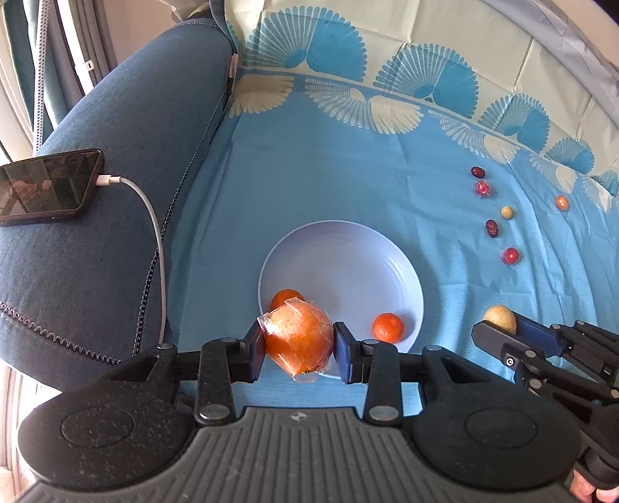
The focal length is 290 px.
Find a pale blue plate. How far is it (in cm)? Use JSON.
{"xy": [344, 267], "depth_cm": 35.7}
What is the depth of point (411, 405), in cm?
27.8
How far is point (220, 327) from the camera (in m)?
0.298
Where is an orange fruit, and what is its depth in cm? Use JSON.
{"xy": [387, 327], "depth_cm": 30.0}
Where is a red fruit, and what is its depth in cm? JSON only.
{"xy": [491, 226], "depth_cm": 41.8}
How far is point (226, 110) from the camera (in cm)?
50.4
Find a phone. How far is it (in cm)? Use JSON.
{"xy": [72, 177], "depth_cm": 18.9}
